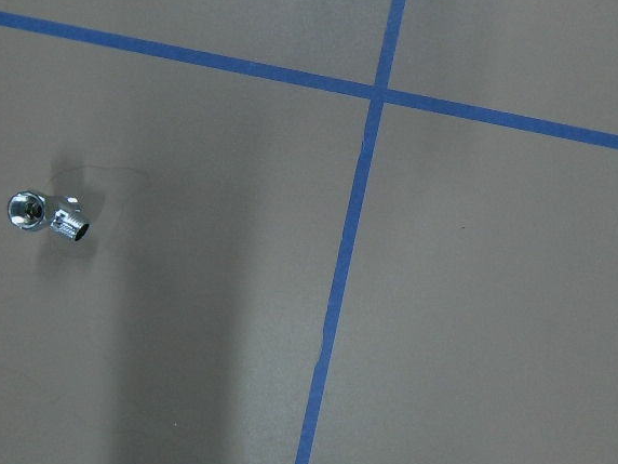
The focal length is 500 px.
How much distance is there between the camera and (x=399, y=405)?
0.38 m

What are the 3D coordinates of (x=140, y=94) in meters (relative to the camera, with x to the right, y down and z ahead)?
(-0.124, -0.101, 0.365)

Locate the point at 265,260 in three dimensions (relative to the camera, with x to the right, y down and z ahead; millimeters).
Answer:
(-33, 21, 374)

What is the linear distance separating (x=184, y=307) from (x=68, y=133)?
15.5 cm

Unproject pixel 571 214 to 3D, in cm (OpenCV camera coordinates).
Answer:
(19.6, -1.3, 37.6)

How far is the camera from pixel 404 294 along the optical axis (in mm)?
377

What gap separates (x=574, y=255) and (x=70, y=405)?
397mm

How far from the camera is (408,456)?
1.261 feet

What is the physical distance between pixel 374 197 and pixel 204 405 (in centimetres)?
20.3

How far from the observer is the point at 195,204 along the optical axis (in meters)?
0.37

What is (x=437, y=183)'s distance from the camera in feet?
1.22

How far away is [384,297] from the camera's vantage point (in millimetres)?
377

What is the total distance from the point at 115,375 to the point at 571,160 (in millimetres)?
379

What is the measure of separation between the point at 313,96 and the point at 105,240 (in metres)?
0.19

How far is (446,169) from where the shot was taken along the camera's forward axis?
0.37 m

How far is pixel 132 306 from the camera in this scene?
37.4 centimetres

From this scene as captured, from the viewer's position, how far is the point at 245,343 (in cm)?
37.7

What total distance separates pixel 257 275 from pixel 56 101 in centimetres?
19.7
